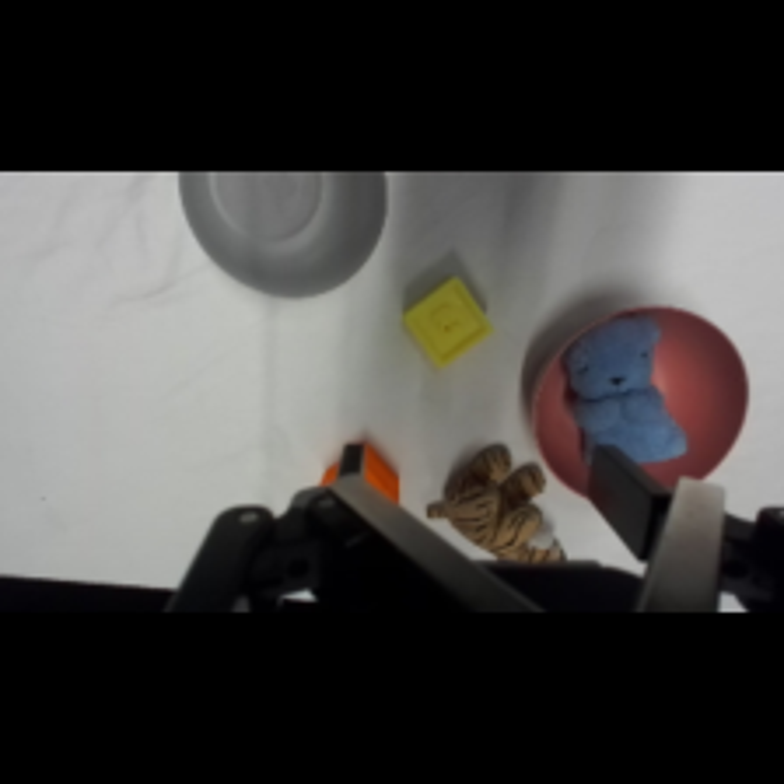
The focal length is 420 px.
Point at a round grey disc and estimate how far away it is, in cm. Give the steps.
Location: (278, 232)
Endpoints: (194, 234), (379, 234)
Apparent size = 379 - 194 = 185 px
Real size ~ 15.2 cm
Depth = focal length * real size / apparent size = 420 * 15.2 / 185 = 34.5 cm
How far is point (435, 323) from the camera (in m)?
0.355
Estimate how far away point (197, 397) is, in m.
0.421
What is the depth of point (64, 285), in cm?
39.5
